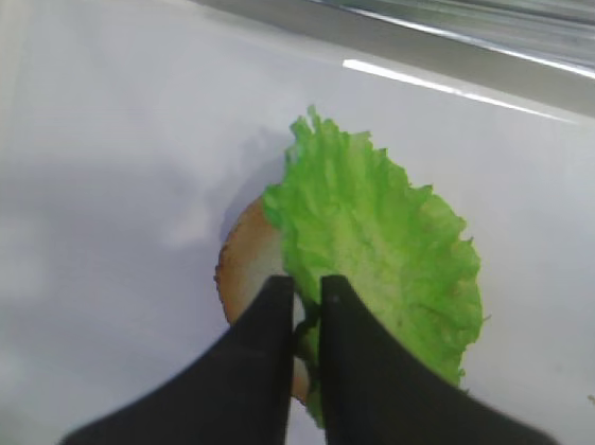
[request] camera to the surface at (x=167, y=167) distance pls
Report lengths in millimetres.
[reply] 235 mm
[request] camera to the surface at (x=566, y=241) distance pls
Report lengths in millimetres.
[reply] 203 mm
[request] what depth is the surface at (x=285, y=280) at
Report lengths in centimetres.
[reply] 11.5 cm
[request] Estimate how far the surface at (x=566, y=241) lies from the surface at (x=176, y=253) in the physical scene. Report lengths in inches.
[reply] 6.5 in
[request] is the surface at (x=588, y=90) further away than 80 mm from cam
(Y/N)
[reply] Y
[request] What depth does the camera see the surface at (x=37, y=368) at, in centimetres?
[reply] 25.9 cm
